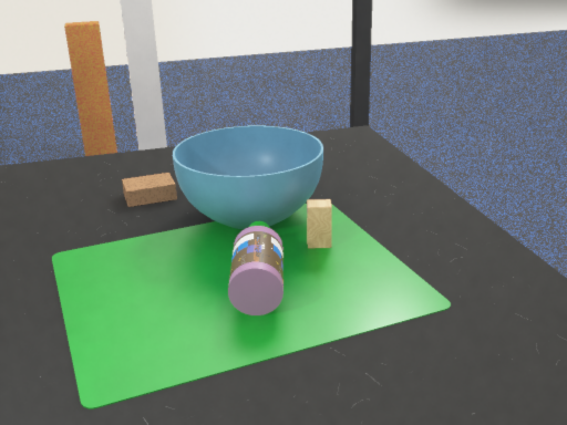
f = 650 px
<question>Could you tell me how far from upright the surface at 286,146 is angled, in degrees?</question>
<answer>9 deg</answer>
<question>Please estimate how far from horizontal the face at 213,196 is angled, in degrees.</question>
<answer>79 deg</answer>
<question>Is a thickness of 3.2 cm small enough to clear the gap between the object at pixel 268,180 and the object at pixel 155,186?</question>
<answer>yes</answer>
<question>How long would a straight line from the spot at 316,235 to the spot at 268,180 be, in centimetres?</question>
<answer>10.0 cm</answer>
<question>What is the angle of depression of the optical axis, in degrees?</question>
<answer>25 deg</answer>
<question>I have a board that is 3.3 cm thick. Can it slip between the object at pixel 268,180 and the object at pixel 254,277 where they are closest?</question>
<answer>no</answer>
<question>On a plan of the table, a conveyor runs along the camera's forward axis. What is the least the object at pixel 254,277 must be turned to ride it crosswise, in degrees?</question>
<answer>90 deg</answer>
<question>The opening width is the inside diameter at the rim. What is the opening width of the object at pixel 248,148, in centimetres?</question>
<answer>21.1 cm</answer>
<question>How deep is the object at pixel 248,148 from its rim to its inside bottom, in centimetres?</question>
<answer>10.1 cm</answer>
